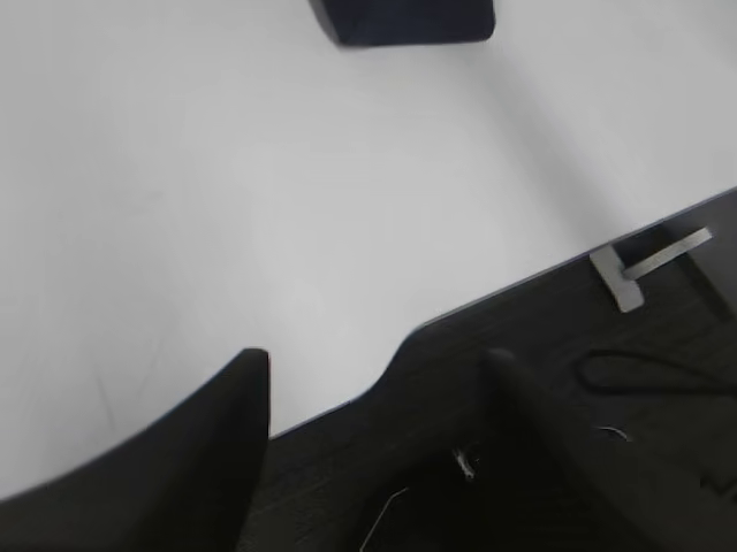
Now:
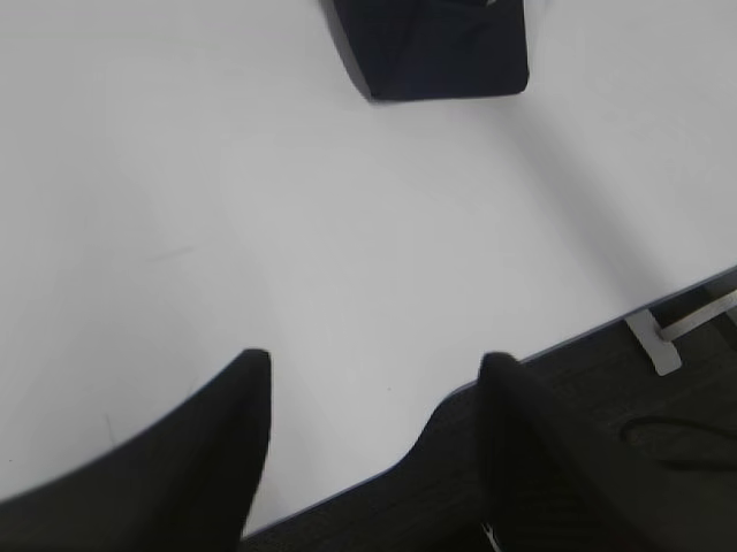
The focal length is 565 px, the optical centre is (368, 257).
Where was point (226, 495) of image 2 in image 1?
on the gripper
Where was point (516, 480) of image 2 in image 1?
on the gripper
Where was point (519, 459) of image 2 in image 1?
on the gripper
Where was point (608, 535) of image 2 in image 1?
on the gripper
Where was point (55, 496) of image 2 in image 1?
on the gripper
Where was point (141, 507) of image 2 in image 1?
on the gripper
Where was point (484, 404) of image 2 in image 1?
on the gripper
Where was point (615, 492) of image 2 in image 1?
on the gripper
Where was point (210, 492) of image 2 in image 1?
on the gripper
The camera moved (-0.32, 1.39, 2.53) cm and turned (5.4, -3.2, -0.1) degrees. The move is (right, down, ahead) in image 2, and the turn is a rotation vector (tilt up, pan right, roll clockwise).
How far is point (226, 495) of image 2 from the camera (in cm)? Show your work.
In image 1: it moves with the camera, so can't triangulate
Depth by eye ≈ 8.8 cm
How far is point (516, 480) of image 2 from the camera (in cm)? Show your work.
In image 1: it moves with the camera, so can't triangulate
Depth by eye ≈ 9.5 cm
